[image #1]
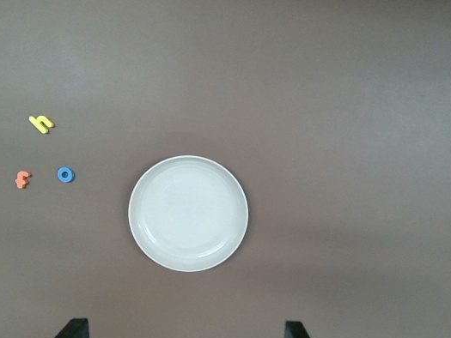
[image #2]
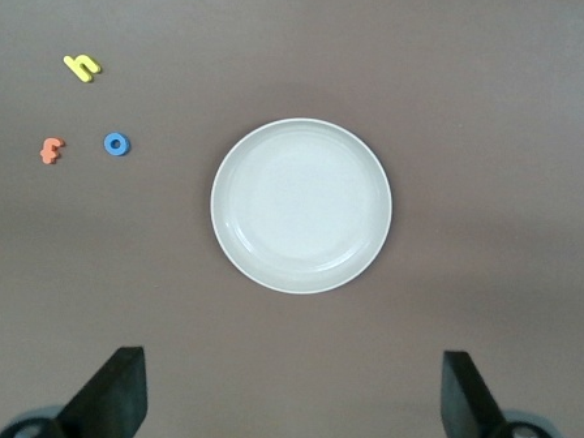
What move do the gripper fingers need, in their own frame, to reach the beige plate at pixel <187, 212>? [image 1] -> Move the gripper 3 cm left, 0 cm up and 41 cm forward.
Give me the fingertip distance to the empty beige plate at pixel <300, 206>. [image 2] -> roughly 41 cm
